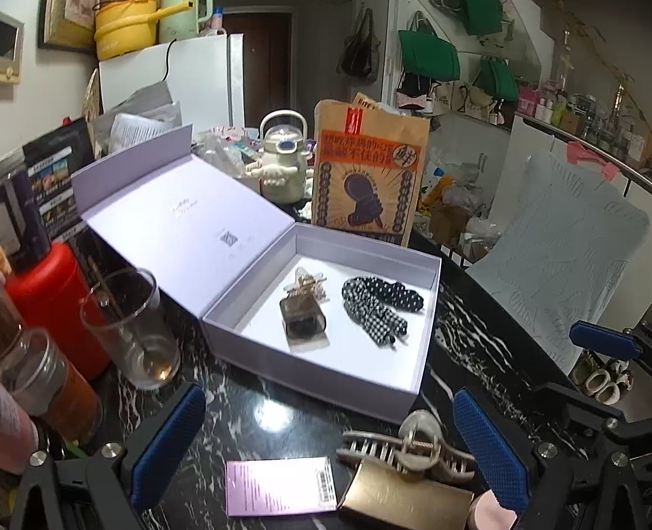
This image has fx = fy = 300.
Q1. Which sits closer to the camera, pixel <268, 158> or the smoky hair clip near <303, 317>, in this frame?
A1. The smoky hair clip near <303, 317>.

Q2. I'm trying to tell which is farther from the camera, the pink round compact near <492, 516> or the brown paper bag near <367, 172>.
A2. The brown paper bag.

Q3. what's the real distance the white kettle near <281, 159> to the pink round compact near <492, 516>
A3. 61.9 cm.

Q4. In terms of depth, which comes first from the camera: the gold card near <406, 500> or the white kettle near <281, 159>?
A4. The gold card.

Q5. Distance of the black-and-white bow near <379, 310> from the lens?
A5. 35.3 cm.

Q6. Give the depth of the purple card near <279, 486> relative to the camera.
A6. 19.1 cm.

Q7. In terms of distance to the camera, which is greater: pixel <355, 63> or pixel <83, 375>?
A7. Pixel <355, 63>.

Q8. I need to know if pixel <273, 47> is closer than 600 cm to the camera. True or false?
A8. True.

